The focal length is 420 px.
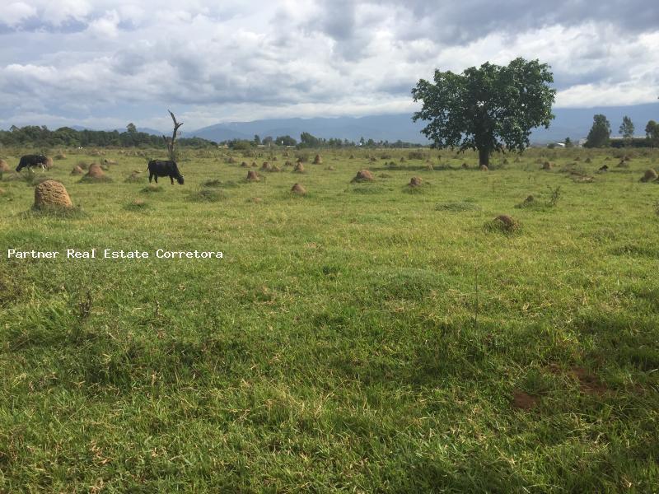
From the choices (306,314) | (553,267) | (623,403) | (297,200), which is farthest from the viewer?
(297,200)

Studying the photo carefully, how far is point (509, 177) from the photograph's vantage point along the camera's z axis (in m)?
21.5

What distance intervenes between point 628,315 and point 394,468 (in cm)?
303

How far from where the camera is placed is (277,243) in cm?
758

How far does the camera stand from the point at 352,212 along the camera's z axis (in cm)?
1100

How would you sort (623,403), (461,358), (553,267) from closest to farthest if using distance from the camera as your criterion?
(623,403)
(461,358)
(553,267)

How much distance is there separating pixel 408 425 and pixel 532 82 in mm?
30704

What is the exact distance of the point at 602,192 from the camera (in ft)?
49.8

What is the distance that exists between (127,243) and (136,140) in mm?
66193

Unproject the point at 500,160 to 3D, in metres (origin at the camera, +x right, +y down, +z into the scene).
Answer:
(14.23, -7.17, 34.72)

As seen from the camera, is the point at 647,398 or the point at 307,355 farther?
the point at 307,355

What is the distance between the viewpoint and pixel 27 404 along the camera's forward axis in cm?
335

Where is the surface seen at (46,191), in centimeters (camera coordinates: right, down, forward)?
(-655, -129, 966)

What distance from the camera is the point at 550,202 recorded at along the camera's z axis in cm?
1207

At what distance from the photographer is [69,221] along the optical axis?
888 cm

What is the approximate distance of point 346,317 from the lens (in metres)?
4.43

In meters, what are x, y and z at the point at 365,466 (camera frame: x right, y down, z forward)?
(0.23, 1.41, 2.67)

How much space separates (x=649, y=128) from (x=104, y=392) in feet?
215

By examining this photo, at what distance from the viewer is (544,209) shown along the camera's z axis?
11375mm

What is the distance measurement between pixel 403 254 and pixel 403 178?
15.1 metres

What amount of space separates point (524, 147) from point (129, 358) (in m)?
31.0

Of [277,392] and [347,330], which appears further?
[347,330]
